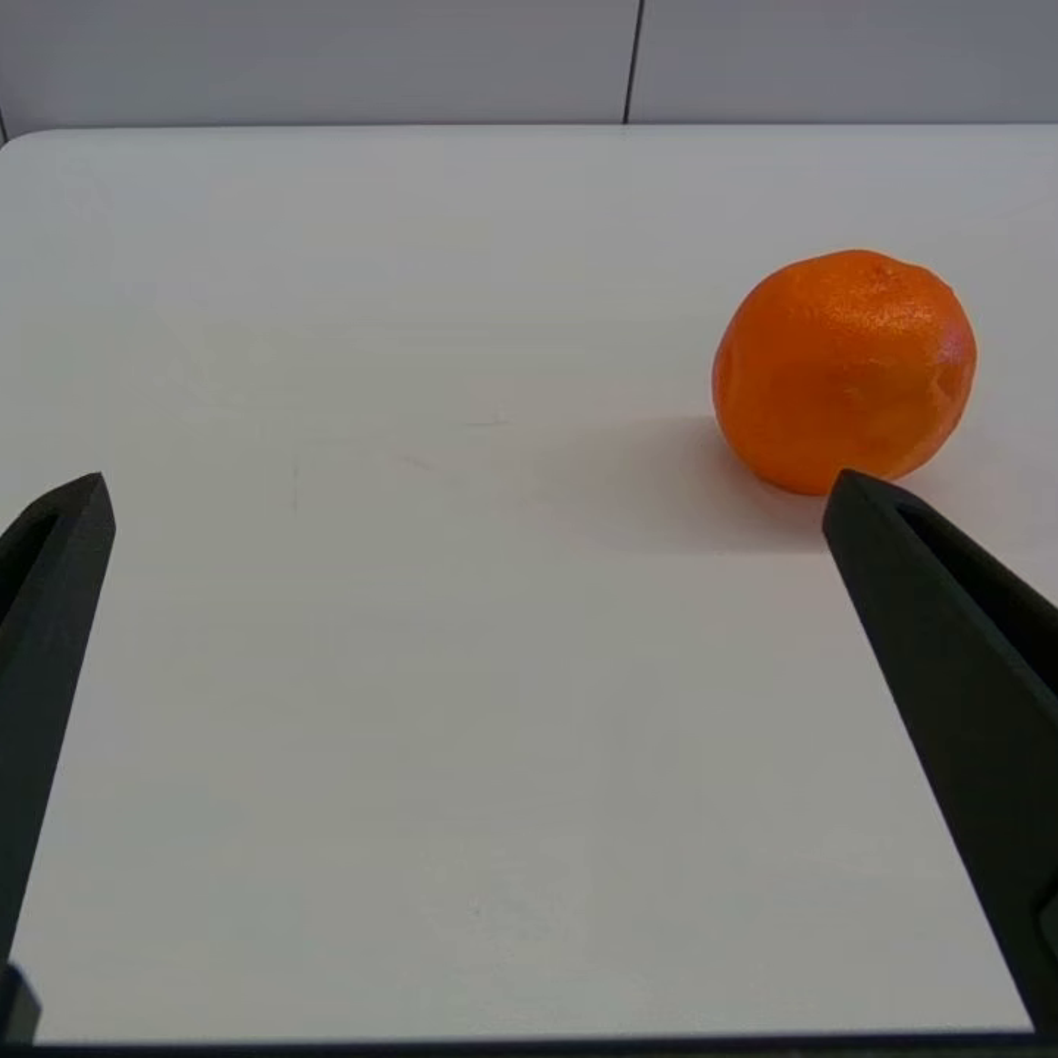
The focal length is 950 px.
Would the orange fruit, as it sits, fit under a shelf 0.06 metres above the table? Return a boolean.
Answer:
False
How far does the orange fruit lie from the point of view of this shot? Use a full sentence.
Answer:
Along the camera's viewing axis, the orange fruit is 0.270 metres out.
